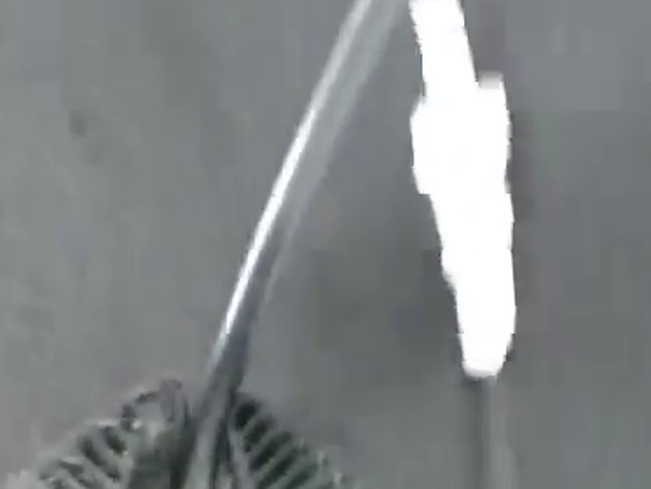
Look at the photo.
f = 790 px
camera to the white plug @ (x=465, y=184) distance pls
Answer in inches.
6.0 in
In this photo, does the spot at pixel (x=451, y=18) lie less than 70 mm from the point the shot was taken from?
no
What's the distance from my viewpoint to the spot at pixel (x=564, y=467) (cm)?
16.2 cm
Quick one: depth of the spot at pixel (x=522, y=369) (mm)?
158 mm
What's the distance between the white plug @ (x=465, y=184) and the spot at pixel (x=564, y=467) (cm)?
6.0 cm
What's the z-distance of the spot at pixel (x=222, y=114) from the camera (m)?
0.148 m
